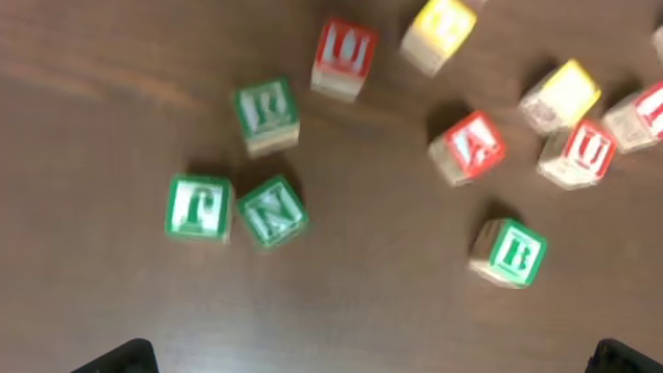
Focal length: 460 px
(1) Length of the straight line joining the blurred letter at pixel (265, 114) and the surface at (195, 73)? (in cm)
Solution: About 6.0cm apart.
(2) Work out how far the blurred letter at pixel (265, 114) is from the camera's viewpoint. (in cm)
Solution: Close to 25.0cm.
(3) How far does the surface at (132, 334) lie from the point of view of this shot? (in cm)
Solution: It's about 25.7cm away.
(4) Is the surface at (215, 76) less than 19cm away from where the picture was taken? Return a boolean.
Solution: false
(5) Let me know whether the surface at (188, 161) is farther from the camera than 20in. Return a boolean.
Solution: false
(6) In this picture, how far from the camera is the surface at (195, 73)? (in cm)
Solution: About 27.9cm.
